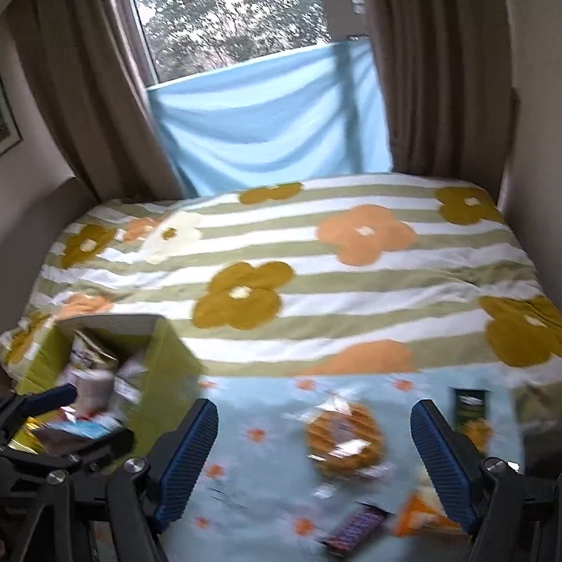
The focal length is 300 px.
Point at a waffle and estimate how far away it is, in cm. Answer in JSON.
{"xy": [323, 432], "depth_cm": 32.0}
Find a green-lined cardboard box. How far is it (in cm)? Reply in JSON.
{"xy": [171, 379], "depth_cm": 33.3}
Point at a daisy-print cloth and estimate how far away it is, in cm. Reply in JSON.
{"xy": [247, 557], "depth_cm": 25.6}
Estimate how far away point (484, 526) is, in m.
0.054
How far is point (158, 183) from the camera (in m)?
1.286
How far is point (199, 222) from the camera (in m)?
1.027
